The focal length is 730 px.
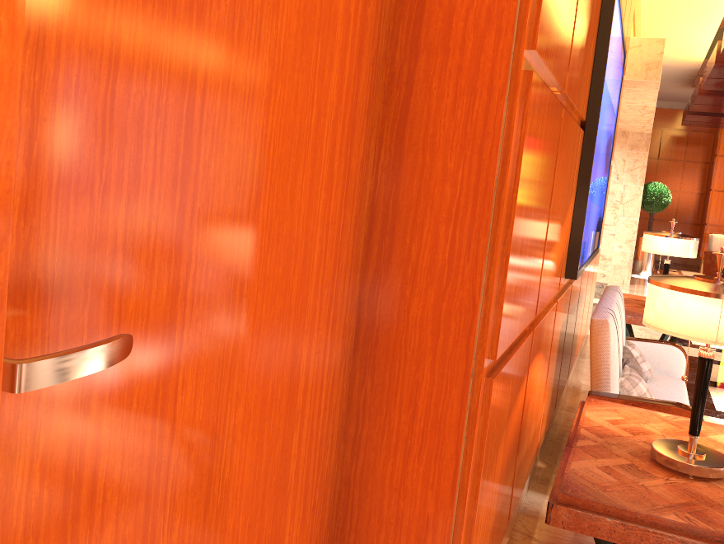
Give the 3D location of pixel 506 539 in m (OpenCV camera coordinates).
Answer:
(0.62, 1.15, 3.21)

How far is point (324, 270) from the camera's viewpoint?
5.65 ft

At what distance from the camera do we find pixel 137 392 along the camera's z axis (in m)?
1.11

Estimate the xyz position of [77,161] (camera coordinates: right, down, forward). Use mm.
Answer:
(-360, -139, 911)

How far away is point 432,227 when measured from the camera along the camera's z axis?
1.88 m

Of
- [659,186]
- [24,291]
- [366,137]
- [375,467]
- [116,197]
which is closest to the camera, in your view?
[24,291]

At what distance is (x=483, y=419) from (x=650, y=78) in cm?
637

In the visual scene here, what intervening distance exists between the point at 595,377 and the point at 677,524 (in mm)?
1555

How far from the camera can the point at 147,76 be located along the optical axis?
1011 millimetres

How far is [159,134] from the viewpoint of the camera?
1.06 metres

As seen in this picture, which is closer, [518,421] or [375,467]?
[375,467]

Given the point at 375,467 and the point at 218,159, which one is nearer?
the point at 218,159

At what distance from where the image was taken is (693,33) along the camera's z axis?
1126 centimetres

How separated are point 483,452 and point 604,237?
40.2 feet

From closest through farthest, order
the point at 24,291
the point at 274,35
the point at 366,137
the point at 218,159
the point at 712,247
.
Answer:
the point at 24,291 → the point at 218,159 → the point at 274,35 → the point at 366,137 → the point at 712,247

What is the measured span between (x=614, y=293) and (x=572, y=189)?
65.2 inches

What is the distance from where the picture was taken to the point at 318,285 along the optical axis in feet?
5.57

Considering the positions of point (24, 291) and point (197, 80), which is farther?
point (197, 80)

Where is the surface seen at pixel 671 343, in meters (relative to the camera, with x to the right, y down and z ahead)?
(2.14, 0.49, 5.13)

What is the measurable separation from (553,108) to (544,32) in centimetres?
44

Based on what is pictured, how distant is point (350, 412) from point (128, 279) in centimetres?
108

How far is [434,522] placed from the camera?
6.40 feet

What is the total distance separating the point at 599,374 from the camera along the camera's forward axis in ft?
12.3
